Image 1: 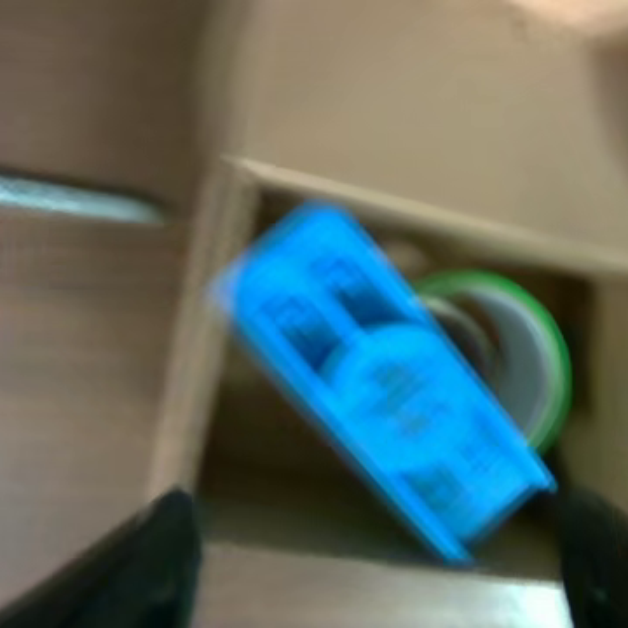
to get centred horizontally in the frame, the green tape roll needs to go left.
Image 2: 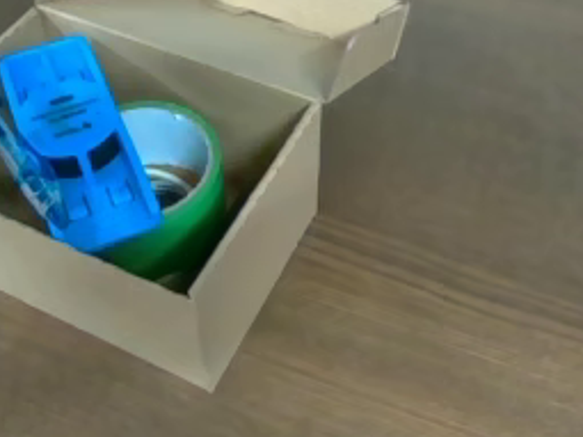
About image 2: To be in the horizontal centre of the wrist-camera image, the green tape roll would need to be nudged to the right.
